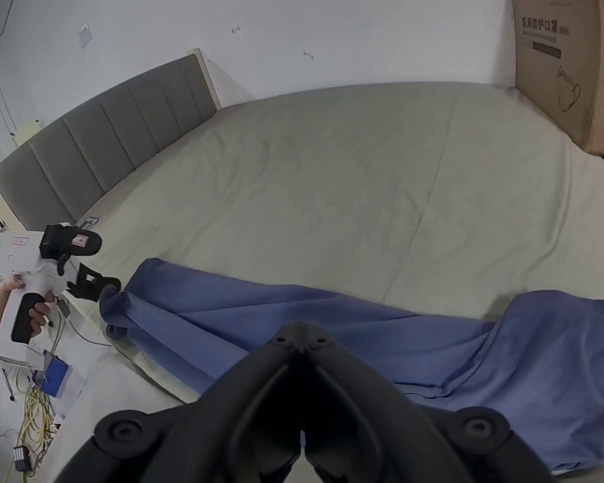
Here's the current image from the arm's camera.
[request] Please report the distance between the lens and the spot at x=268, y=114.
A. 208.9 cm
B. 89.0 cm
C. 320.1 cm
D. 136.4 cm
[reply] B
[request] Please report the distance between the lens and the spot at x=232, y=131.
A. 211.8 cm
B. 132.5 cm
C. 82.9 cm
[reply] C
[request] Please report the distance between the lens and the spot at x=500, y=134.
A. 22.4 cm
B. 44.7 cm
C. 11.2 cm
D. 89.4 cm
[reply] B
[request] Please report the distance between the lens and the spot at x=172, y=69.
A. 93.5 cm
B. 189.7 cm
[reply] A
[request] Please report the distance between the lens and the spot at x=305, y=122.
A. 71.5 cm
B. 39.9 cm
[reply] A
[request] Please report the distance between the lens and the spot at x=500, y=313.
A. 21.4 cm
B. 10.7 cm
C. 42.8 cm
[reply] A
